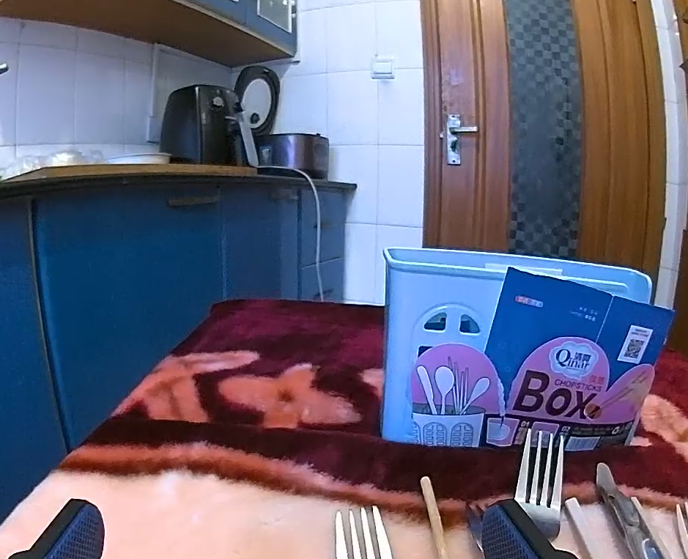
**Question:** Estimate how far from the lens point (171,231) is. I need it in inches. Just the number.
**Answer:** 32.1

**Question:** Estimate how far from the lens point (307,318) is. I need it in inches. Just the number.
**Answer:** 19.9

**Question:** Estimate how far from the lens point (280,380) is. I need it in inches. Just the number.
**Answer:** 13.2

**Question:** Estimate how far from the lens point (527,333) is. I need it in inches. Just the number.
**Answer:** 8.9

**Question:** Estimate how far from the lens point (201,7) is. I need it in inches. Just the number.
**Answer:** 43.0

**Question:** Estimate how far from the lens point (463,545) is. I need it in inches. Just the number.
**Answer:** 6.6

